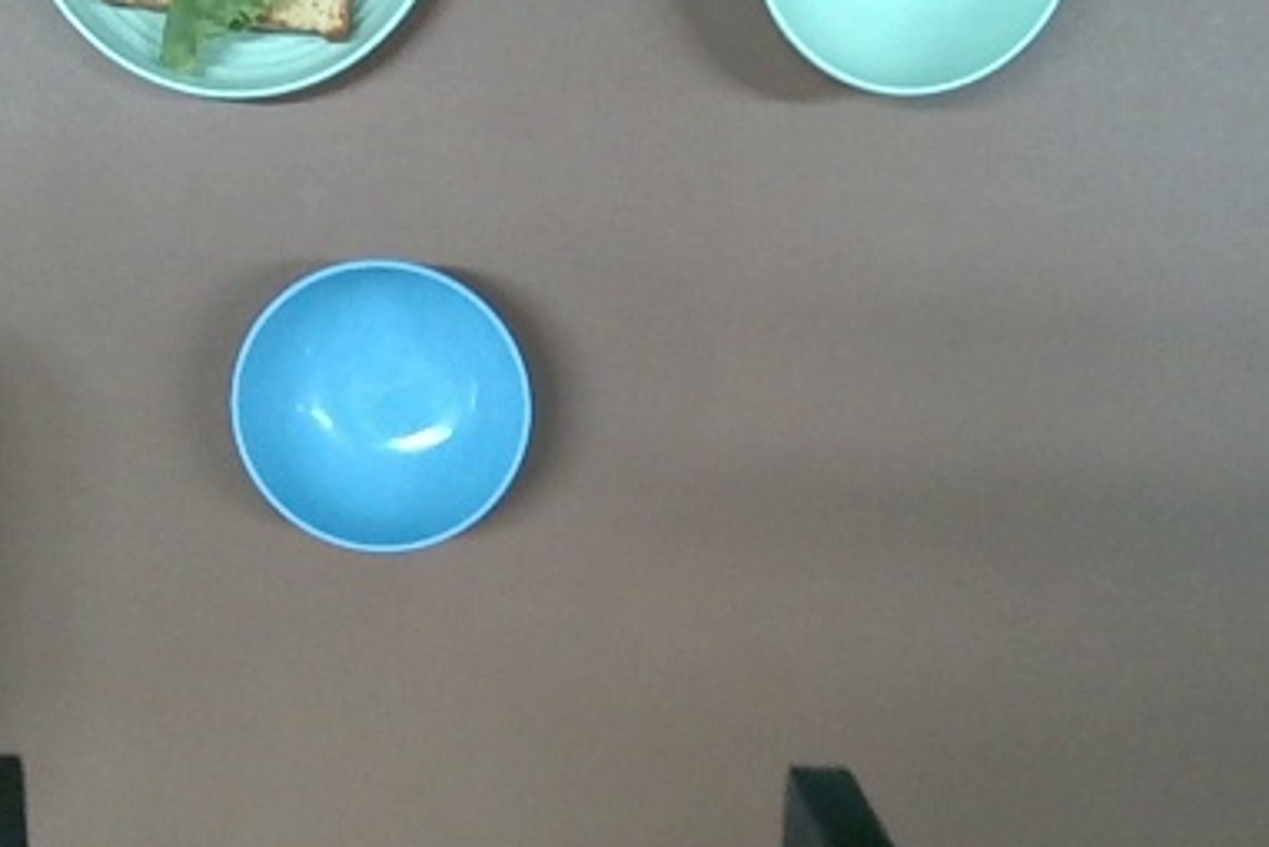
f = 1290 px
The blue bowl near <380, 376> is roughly 13.6 cm across.
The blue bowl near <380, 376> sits 62.8 cm from the camera.
